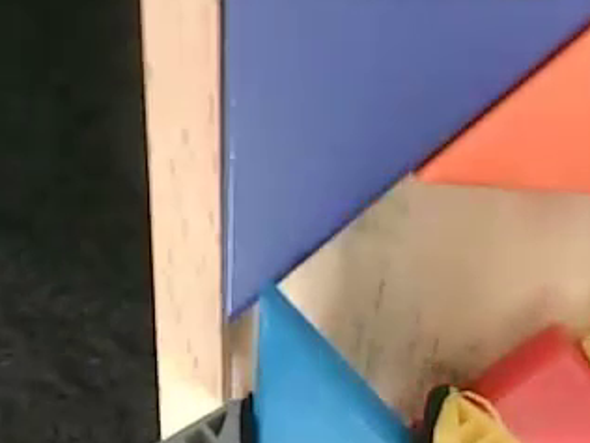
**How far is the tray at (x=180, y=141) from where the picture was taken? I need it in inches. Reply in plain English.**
It's roughly 4.5 inches from the lens.

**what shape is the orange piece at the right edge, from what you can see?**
The visible part looks triangular, with a pointed corner facing left.

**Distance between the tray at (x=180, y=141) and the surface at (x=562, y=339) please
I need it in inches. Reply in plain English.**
About 2.4 inches, straight-line.

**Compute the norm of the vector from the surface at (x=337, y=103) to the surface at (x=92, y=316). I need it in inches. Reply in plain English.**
1.9 inches

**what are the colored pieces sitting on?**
They're in a light wooden tray with a raised edge.

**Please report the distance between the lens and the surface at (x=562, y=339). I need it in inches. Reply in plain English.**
That's 4.7 inches.

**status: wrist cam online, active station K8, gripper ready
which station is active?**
The active station is K8.

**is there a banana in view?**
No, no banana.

